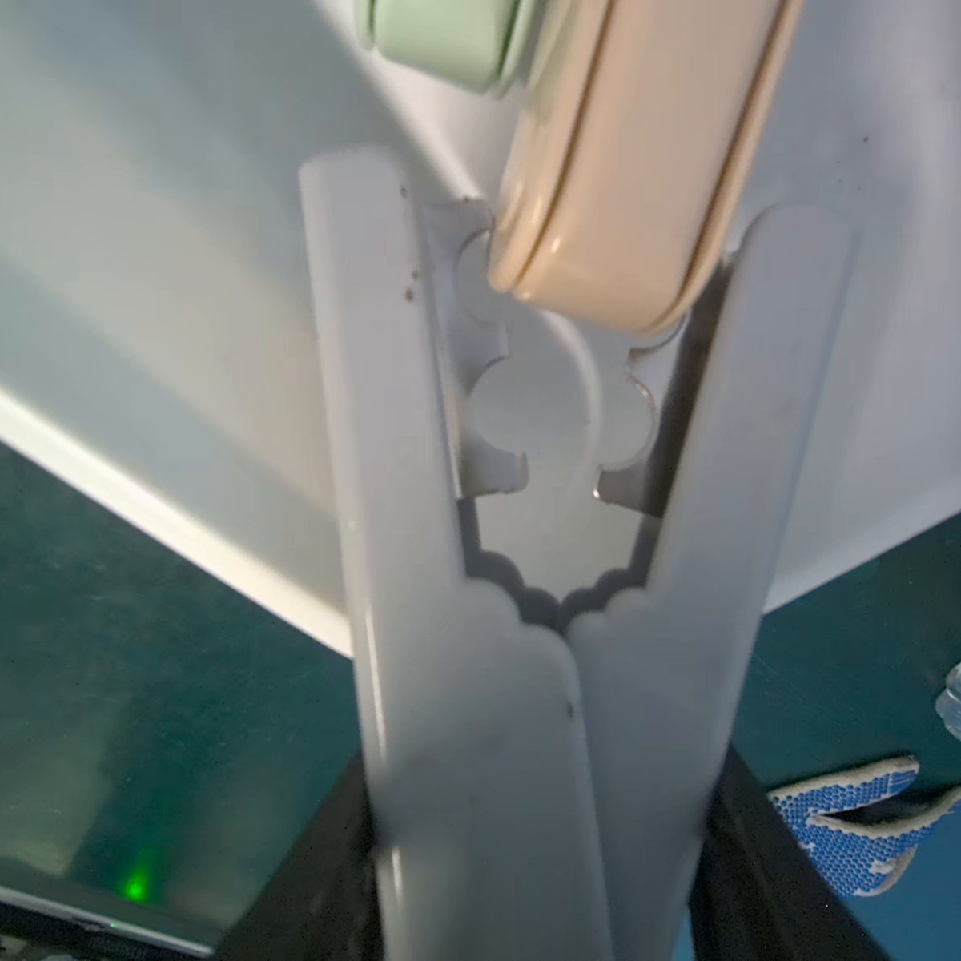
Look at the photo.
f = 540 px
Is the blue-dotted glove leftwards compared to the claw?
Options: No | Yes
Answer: No
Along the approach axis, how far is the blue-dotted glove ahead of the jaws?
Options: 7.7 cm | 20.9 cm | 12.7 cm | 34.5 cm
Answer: 12.7 cm
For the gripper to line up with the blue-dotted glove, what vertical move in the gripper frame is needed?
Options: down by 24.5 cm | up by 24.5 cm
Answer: down by 24.5 cm
